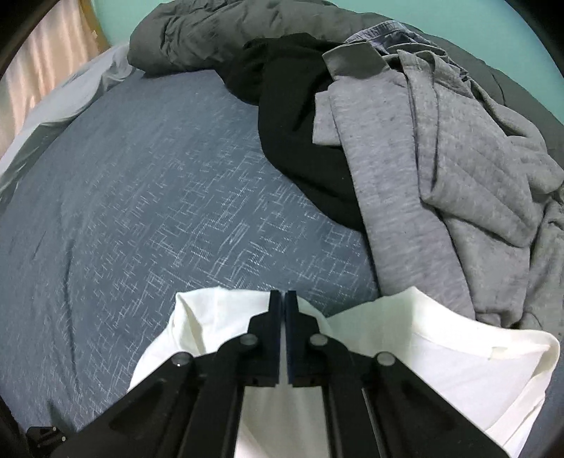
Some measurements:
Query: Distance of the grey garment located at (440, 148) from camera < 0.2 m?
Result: yes
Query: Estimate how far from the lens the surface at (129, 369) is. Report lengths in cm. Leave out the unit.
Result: 11.9
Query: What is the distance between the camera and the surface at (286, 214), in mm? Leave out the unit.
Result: 175
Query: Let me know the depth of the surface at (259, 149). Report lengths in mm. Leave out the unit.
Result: 212
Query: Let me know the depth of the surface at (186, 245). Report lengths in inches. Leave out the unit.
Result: 6.6
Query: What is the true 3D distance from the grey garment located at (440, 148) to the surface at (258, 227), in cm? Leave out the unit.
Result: 14.9
